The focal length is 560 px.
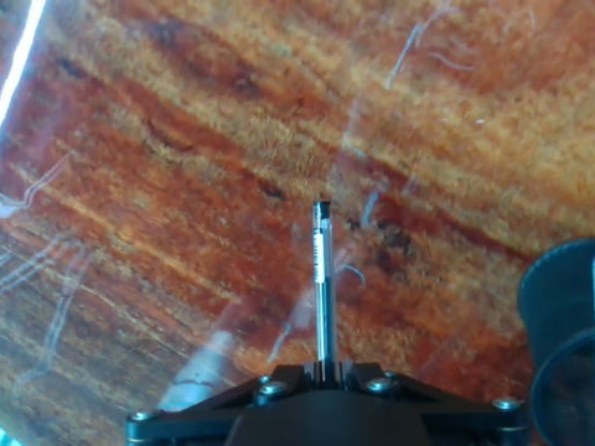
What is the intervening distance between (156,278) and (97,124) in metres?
0.114

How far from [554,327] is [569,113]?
115mm

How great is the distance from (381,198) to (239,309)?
13.5cm

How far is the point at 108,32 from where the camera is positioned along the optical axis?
13.77 inches

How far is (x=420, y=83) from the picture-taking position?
31.1 centimetres

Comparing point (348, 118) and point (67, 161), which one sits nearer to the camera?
point (348, 118)

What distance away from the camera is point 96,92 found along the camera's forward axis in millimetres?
368

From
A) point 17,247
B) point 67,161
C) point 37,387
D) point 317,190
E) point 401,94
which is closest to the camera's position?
point 401,94

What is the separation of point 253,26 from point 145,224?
0.158 metres

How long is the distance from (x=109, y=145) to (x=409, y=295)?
22.2 centimetres

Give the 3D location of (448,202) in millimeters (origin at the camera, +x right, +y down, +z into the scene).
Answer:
(91, -12, 334)

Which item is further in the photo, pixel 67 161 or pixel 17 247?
pixel 17 247

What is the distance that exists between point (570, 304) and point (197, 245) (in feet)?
0.785

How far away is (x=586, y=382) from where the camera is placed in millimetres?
321

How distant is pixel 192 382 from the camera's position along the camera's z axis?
445mm

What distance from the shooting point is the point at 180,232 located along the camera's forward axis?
0.393 meters

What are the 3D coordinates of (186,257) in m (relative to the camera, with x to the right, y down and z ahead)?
(-0.077, 0.024, 0.400)

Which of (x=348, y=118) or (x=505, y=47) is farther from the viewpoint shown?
(x=348, y=118)

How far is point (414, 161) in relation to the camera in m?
0.329

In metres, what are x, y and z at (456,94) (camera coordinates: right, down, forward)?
(0.089, -0.072, 0.308)

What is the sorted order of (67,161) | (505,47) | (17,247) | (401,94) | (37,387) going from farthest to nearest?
(37,387), (17,247), (67,161), (401,94), (505,47)

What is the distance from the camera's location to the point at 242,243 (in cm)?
38.3

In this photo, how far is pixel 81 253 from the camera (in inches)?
16.63
